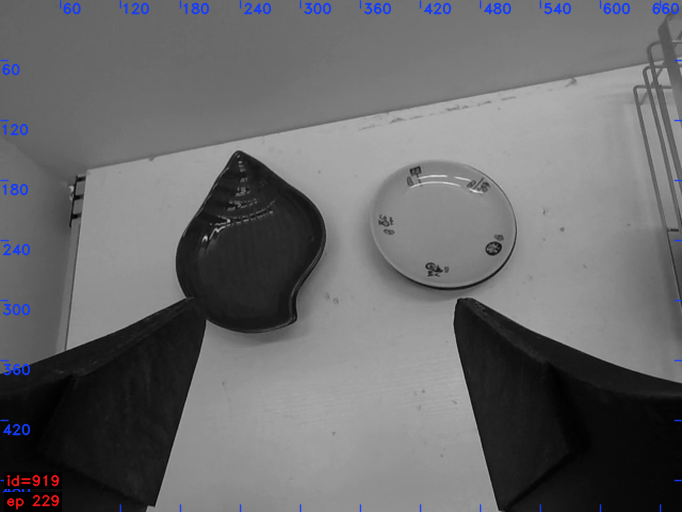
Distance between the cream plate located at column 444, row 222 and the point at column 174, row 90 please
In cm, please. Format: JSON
{"result_cm": 33.4}
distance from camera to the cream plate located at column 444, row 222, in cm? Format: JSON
{"result_cm": 44.6}
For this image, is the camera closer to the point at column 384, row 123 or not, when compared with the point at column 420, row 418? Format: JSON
{"result": false}
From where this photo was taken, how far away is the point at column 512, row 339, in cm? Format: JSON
{"result_cm": 10.1}
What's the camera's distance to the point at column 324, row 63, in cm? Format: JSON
{"result_cm": 46.3}
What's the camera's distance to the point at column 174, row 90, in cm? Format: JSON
{"result_cm": 46.3}
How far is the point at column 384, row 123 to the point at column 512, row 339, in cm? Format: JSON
{"result_cm": 47.8}
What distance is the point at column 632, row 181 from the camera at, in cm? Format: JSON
{"result_cm": 46.9}
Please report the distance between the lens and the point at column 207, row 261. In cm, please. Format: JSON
{"result_cm": 43.7}
